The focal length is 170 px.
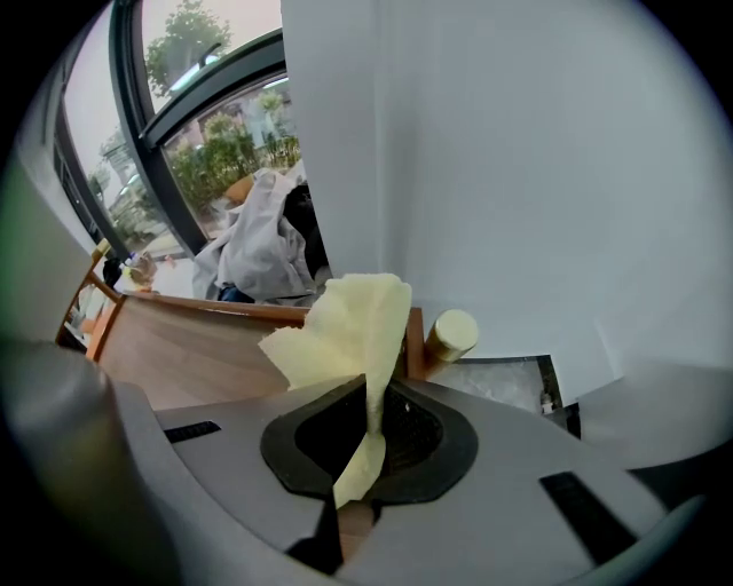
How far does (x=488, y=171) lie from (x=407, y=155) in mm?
107

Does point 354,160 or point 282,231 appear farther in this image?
point 282,231

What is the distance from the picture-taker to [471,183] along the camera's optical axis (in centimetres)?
18.8

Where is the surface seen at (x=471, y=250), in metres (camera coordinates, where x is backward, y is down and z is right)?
(-0.273, -0.074, 0.167)

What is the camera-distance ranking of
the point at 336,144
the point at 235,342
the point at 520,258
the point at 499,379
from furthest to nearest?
the point at 499,379 → the point at 520,258 → the point at 336,144 → the point at 235,342

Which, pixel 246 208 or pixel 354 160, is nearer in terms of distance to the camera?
pixel 354 160

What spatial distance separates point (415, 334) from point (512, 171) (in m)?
0.245

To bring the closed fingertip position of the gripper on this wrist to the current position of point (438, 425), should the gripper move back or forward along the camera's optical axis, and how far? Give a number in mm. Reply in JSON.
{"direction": "back", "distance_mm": 47}

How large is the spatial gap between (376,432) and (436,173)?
269 mm

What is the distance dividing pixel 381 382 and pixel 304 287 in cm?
30.7

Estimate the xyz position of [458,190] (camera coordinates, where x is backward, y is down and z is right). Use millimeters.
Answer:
(-199, -137, 112)

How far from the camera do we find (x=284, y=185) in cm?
31.4

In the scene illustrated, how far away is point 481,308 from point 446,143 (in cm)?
38.1

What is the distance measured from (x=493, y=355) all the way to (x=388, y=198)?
79.2 centimetres

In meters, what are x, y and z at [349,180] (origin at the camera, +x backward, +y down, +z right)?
(-0.196, -0.143, -0.032)

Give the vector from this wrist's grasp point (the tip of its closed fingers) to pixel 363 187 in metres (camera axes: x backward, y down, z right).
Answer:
(-0.096, -0.189, -0.007)

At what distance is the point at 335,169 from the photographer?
7.32 inches

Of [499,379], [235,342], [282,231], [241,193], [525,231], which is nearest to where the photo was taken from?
[235,342]

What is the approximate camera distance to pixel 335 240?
10.68 inches

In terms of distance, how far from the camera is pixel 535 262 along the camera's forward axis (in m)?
0.270

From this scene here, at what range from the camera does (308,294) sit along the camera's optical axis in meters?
0.366

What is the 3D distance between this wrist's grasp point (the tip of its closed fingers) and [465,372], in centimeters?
84.1

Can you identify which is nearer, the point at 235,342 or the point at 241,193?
the point at 235,342

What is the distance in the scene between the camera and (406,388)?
86 mm

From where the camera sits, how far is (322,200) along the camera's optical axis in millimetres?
219

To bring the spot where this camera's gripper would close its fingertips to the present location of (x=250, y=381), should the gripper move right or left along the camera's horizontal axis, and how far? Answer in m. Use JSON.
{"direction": "left", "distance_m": 0.094}

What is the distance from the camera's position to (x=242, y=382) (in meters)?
0.113
